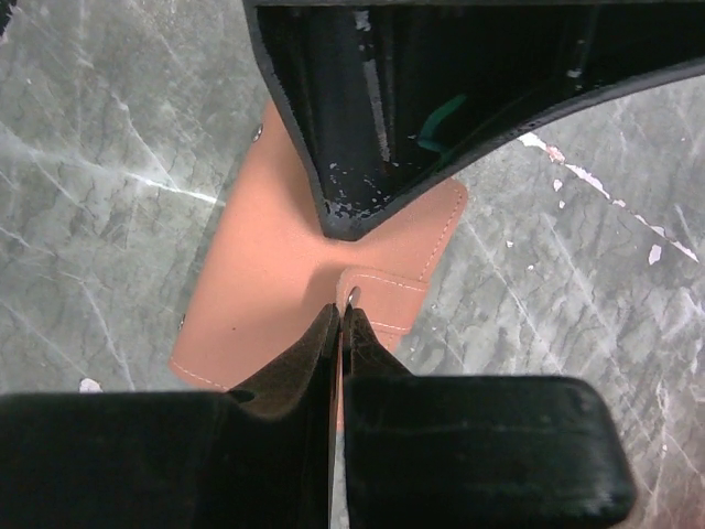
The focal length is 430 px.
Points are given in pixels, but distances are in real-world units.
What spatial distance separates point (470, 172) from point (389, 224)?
43 mm

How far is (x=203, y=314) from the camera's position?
0.150m

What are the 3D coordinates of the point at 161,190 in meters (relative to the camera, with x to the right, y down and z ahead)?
(-0.071, -0.025, 0.154)

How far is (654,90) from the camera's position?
17.4 cm

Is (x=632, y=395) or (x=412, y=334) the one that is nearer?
(x=412, y=334)

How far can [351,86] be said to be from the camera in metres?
0.101

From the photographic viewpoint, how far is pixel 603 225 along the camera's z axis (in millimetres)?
184

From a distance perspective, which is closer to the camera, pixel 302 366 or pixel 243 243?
pixel 302 366

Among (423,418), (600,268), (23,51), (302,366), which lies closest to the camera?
(423,418)

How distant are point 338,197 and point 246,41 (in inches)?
2.66

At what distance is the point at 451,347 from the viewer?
0.612 ft

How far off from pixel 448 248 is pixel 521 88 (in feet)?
0.295

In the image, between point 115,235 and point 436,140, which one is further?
point 115,235

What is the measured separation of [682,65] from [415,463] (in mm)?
76

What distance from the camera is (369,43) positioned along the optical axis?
8.2 cm

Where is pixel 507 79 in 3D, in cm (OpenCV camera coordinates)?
(3.1, -3.8, 9.1)

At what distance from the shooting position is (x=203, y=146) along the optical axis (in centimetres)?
15.2

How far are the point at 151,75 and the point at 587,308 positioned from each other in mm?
197

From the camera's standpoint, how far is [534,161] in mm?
173

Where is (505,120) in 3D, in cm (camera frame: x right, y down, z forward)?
(3.1, -3.1, 9.4)

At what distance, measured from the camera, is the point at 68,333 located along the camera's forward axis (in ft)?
0.524

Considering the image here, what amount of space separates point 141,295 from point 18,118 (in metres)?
0.070

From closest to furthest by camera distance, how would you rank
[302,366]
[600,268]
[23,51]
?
[302,366] → [23,51] → [600,268]
